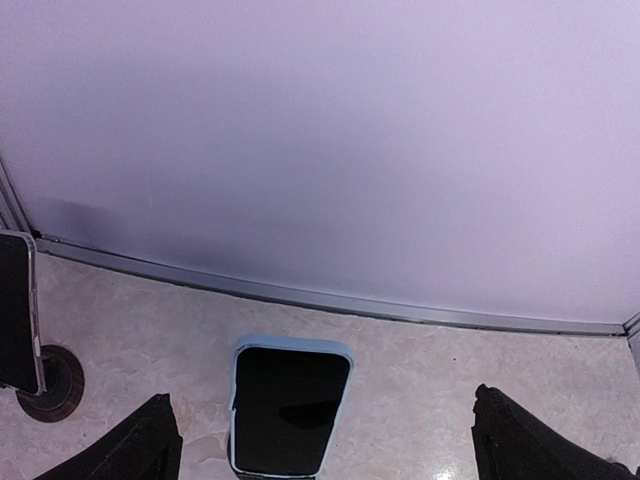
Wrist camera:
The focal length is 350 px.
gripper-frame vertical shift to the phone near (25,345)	Down by 92 mm.
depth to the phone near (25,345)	222 mm.
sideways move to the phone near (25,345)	Left by 257 mm.
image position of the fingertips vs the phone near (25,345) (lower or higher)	Lower.
